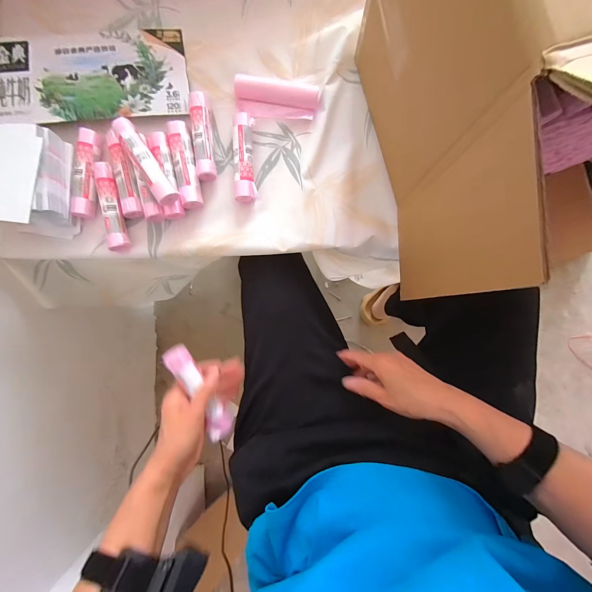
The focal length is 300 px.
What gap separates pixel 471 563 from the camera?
0.683 feet

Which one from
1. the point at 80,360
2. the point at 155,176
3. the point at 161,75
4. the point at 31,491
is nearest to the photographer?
the point at 155,176

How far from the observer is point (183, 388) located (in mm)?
361

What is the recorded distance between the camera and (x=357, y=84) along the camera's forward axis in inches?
17.48

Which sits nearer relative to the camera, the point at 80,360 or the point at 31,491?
the point at 31,491

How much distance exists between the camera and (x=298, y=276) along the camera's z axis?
45.7 centimetres

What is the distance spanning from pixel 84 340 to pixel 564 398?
1.289 metres

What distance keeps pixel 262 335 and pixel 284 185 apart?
0.219m

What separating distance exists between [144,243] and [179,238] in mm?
54

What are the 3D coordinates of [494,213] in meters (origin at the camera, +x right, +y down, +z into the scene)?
(0.202, -0.084, 0.302)

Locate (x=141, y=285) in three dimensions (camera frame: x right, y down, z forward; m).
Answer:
(-0.361, -0.024, 0.697)

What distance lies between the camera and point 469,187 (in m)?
0.314

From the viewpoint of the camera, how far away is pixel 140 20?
1.419 feet

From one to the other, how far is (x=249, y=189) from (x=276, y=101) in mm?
141

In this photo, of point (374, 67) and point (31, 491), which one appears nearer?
point (374, 67)

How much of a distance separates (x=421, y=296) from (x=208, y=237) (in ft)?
1.009

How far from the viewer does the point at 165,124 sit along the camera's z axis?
16.52 inches

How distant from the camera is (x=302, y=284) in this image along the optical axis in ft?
1.503

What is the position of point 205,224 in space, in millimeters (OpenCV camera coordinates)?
(-132, -103, 430)

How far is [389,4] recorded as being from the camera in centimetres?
31.3

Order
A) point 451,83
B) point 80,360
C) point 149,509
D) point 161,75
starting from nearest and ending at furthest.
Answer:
point 451,83
point 149,509
point 161,75
point 80,360

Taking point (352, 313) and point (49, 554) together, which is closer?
point (49, 554)

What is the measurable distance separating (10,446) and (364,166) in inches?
26.46
